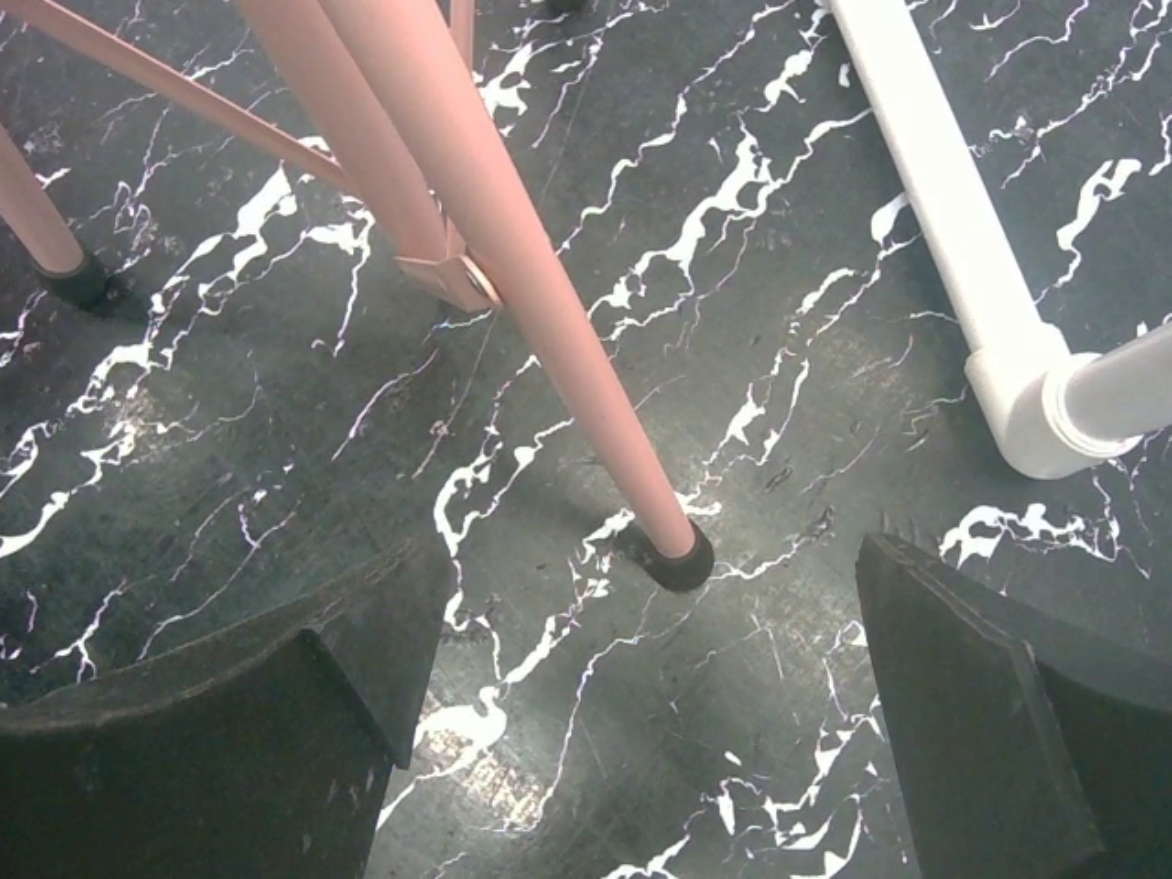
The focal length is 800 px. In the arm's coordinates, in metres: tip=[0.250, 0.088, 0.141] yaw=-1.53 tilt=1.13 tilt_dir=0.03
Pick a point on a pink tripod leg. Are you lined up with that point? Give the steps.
Pink tripod leg: at (497, 202)
Going straight down, the gripper lands at: (642, 598)
Error right in the picture ≈ -0.026 m
Error up in the picture ≈ 0.050 m
Picture right, in the arm's axes = (cos(yaw), sin(yaw)) = (cos(-1.53), sin(-1.53)) = (0.041, -0.999)
Picture up, in the arm's axes = (-sin(yaw), cos(yaw)) = (0.999, 0.041)
Move = error right * picture right + error up * picture up = -0.026 * (0.041, -0.999) + 0.050 * (0.999, 0.041) = (0.049, 0.028) m
Goal = tip + move = (0.250, 0.088) + (0.049, 0.028) = (0.299, 0.116) m
Length of the move = sqrt(0.049^2 + 0.028^2) = 0.056 m
Lined up (within 0.02 m)? 0.056 >= 0.02, so no
